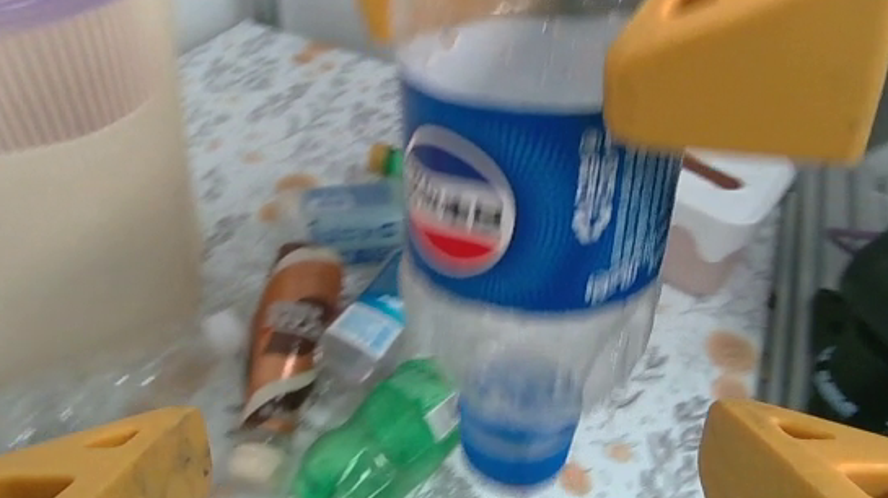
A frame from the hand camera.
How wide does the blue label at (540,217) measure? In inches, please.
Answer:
It measures about 2.0 in.
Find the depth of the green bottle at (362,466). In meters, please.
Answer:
It's roughly 0.344 m from the lens.
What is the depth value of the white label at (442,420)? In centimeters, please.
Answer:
The camera is 37.6 cm from the white label at (442,420).
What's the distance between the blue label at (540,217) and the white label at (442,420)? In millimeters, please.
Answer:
Looks like 298 mm.
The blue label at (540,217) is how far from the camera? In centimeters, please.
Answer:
10.7 cm or so.
